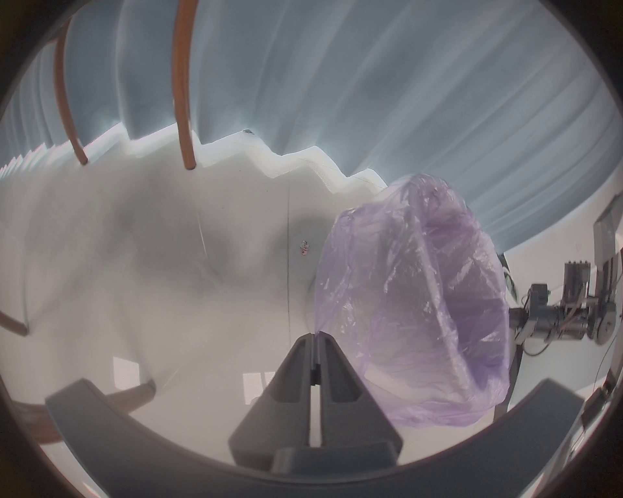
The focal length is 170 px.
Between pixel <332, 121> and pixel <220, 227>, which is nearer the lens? Pixel <220, 227>, I think.
